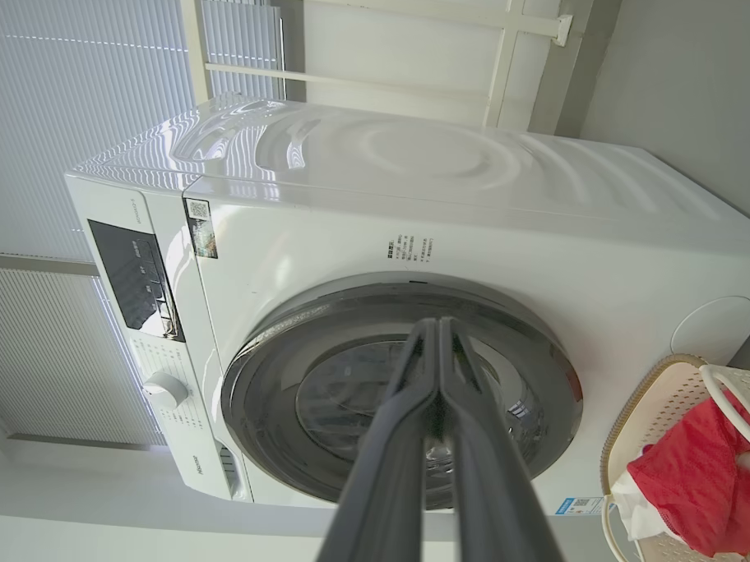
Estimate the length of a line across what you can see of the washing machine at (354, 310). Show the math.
True size ≈ 78.7 cm
Opposite edges: (104, 285), (735, 350)
Size in pixels = √((735 - 104)² + (350 - 285)²) = 634 px
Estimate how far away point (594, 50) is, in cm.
101.0
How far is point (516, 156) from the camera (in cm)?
63.6
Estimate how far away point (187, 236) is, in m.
0.416
